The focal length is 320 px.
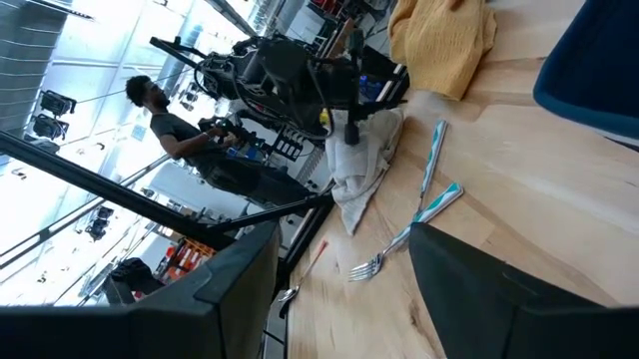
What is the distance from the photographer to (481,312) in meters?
0.070

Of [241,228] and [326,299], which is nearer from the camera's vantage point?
[326,299]

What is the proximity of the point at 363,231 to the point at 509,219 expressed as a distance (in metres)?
0.295

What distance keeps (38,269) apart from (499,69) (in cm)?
552.6

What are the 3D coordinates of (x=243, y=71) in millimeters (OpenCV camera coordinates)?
(-131, -187, 562)

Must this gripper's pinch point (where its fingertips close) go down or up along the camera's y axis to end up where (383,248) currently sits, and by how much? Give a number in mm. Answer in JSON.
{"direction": "down", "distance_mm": 84}

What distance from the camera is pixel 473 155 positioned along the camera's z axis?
1.253 ft

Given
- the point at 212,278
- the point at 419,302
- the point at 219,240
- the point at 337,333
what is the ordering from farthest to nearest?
1. the point at 219,240
2. the point at 337,333
3. the point at 419,302
4. the point at 212,278

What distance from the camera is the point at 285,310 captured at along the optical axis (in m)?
0.736

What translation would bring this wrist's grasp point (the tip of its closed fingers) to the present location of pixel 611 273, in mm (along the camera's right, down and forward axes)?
(170, 40, 88)

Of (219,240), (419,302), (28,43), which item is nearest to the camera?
(419,302)

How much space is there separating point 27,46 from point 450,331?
3.789 m

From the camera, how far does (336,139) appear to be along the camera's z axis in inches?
23.17

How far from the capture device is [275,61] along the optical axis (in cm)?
45.9

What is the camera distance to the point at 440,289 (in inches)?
3.47

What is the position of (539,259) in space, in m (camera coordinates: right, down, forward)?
(0.168, 0.062, 0.243)

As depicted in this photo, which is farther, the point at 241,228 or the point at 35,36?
the point at 35,36

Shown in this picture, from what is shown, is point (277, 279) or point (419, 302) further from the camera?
point (277, 279)

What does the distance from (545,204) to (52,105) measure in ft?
14.686

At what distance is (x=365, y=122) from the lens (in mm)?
597

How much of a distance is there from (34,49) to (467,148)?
3.714m

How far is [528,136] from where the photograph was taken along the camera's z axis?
0.315m

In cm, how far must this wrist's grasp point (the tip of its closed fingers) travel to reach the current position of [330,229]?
62.7

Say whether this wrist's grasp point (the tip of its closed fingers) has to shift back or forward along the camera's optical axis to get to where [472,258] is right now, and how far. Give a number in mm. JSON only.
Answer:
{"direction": "back", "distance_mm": 34}

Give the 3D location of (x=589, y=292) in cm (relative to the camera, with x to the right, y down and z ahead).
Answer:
(17.3, 7.3, 20.4)

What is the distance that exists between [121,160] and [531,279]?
564.6cm

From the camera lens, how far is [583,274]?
8.33 inches
